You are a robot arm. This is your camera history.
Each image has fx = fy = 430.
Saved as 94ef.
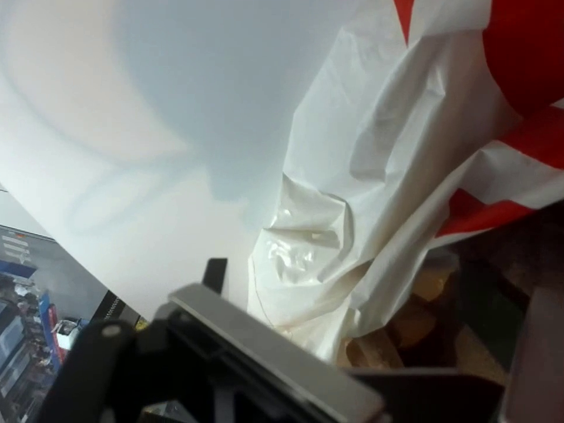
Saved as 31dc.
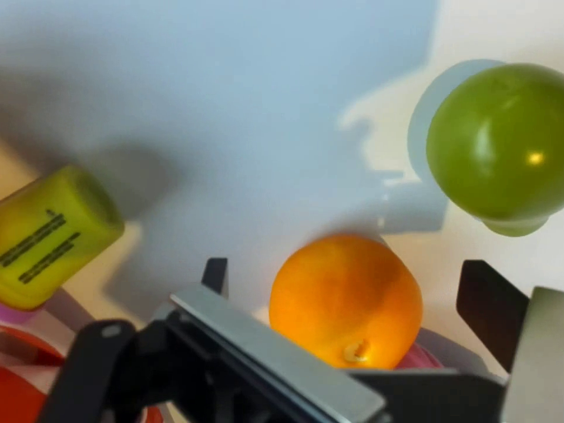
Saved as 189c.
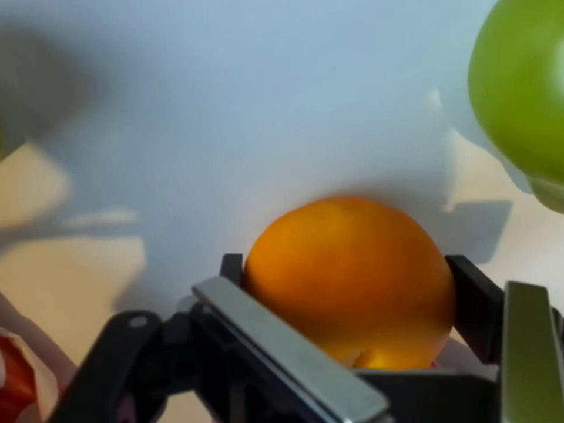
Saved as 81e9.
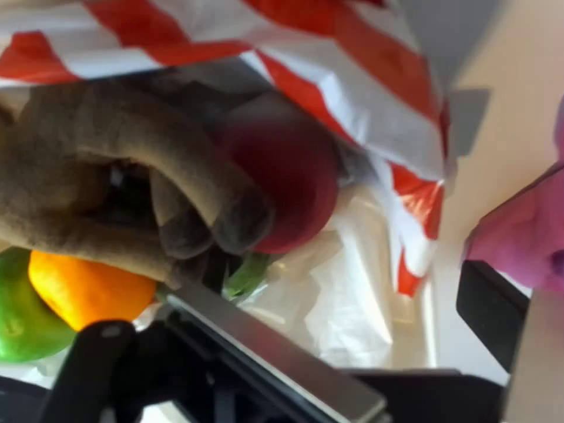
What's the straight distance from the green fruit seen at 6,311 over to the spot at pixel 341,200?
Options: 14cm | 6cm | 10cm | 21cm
21cm

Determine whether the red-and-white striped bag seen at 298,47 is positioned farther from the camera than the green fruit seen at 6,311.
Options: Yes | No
No

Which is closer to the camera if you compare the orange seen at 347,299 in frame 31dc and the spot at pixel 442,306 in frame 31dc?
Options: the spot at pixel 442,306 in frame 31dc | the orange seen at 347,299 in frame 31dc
the orange seen at 347,299 in frame 31dc

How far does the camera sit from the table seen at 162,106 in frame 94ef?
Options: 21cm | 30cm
21cm

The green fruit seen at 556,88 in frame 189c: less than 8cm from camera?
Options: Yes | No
No

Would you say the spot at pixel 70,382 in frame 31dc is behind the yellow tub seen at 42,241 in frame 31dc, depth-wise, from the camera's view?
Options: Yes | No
No

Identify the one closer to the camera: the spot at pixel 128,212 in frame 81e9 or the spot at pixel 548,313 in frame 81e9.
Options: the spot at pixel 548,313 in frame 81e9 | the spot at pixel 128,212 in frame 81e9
the spot at pixel 548,313 in frame 81e9

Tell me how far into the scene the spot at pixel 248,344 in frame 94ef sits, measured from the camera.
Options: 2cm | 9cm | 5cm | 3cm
9cm

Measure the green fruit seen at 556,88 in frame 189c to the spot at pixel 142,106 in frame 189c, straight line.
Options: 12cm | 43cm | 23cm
12cm

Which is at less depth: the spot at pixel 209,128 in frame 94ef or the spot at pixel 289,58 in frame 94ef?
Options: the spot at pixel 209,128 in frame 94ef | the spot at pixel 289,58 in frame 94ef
the spot at pixel 289,58 in frame 94ef

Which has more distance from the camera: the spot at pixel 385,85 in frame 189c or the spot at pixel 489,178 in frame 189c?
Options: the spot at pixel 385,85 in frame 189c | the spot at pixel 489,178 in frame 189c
the spot at pixel 489,178 in frame 189c

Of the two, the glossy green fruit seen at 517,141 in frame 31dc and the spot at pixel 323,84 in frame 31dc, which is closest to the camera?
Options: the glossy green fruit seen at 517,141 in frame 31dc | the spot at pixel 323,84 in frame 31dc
the glossy green fruit seen at 517,141 in frame 31dc

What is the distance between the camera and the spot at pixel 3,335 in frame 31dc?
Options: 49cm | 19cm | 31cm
19cm

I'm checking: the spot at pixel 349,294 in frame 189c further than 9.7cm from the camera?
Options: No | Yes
Yes

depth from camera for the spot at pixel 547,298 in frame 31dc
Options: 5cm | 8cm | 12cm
12cm

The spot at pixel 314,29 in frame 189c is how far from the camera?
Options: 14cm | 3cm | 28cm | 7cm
14cm

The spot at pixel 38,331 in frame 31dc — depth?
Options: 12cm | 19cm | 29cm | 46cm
19cm

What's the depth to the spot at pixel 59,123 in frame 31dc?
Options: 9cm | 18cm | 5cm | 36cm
18cm

